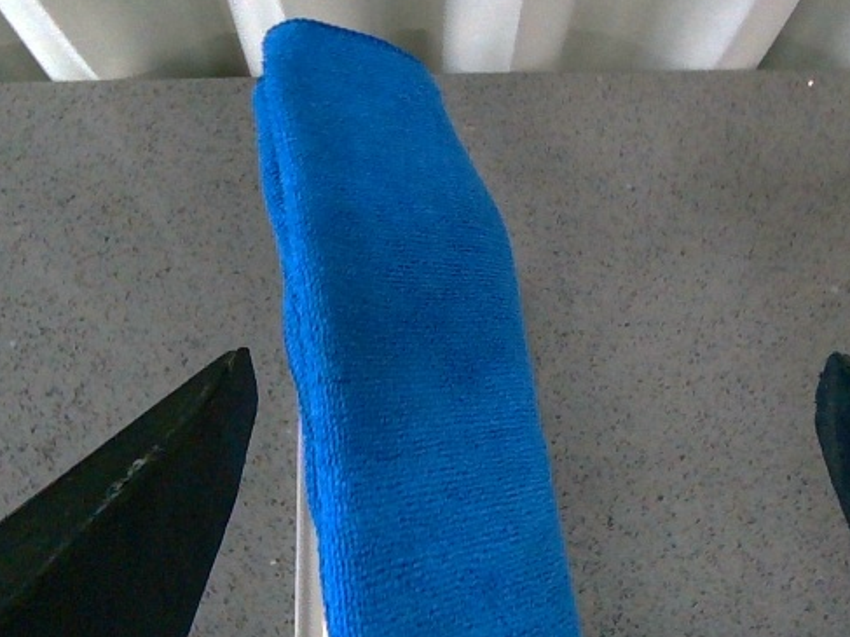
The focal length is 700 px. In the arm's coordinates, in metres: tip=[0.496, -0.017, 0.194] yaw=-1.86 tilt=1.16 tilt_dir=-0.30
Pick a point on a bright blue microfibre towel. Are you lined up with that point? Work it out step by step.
Bright blue microfibre towel: at (426, 475)
Where the gripper would land if lowered vertically: (476, 574)
Offset right in the image ≈ -0.017 m
Offset up in the image ≈ 0.026 m
Image right, in the arm's axes = (cos(yaw), sin(yaw)) = (cos(-1.86), sin(-1.86)) = (-0.285, -0.958)
Image up, in the arm's axes = (-sin(yaw), cos(yaw)) = (0.958, -0.285)
Move = offset right * image right + offset up * image up = -0.017 * (-0.285, -0.958) + 0.026 * (0.958, -0.285) = (0.030, 0.009) m
Target = tip + move = (0.496, -0.017) + (0.030, 0.009) = (0.526, -0.008) m
Length of the move = sqrt(0.030^2 + 0.009^2) = 0.031 m
Lined up (within 0.02 m)? 0.031 >= 0.02, so no
